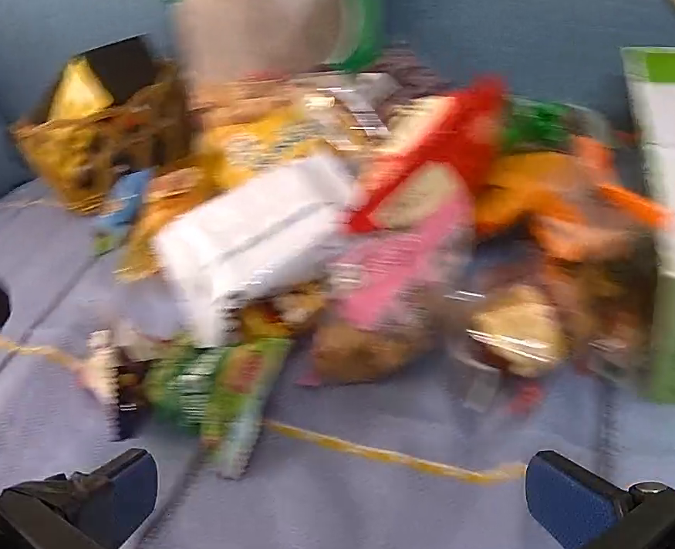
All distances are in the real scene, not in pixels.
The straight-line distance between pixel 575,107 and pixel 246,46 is 8.4 inches.
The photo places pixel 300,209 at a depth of 10.0 inches.
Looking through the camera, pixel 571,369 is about 8.8 inches away.
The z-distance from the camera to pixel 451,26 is 14.4 inches.
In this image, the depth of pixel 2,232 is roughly 17.9 inches.
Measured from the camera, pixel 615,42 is 12.8 inches away.
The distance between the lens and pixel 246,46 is 14.2 inches.
